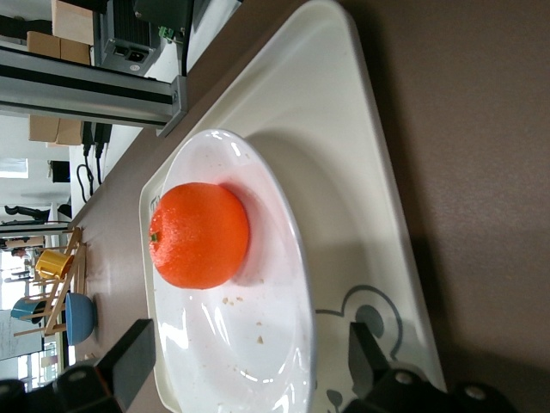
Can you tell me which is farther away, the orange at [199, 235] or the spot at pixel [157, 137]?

Probably the spot at pixel [157, 137].

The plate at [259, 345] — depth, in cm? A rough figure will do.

Somewhere near 23 cm.

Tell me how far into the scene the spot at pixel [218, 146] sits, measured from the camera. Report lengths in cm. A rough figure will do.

Close to 23 cm.

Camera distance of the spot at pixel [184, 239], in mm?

About 207 mm from the camera.

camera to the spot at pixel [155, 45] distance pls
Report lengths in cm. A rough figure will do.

42 cm.

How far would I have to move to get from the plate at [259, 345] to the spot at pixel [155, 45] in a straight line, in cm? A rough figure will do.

Straight line: 38 cm.

